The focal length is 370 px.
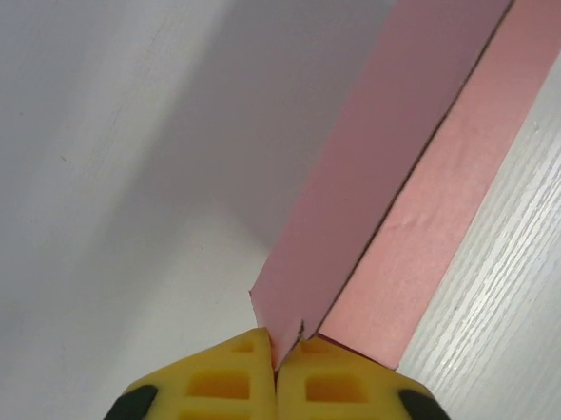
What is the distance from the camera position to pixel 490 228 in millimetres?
196

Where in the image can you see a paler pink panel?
(448,210)

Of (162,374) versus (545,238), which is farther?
(545,238)

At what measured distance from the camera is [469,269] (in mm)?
199

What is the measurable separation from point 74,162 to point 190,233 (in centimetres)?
7.9

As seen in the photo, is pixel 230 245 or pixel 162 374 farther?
pixel 230 245

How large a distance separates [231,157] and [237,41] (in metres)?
0.06

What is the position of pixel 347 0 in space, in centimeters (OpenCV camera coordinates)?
(3.5, -11.1, 19.6)

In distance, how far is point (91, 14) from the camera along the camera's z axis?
20.5 cm

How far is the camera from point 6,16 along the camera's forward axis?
208mm

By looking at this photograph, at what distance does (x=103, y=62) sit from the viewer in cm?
20.7

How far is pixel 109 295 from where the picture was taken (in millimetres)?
214

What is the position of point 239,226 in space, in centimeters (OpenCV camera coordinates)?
(-2.3, 0.9, 20.7)

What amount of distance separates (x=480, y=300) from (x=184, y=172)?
0.17 metres

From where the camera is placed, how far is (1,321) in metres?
0.22

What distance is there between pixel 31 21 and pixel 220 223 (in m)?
0.16

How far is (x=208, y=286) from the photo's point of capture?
8.25 inches
